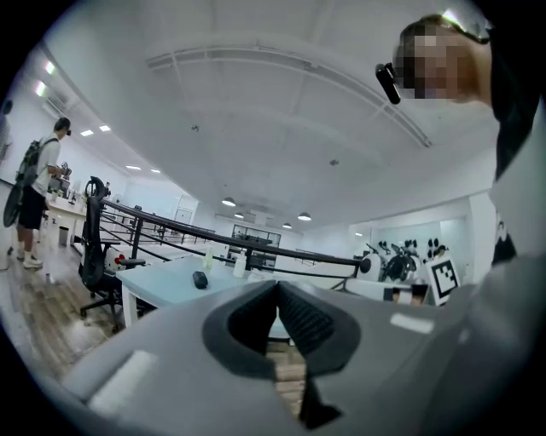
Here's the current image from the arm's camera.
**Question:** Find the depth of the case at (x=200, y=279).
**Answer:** Approximately 0.6 metres.

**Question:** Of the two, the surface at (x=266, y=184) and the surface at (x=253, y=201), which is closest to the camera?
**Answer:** The surface at (x=266, y=184).

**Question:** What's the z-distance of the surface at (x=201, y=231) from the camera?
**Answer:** Approximately 1.3 metres.

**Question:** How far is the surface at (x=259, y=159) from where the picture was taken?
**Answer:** Approximately 3.8 metres.

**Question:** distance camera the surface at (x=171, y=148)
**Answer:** Approximately 2.6 metres.

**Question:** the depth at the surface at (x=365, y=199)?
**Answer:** Approximately 3.6 metres.

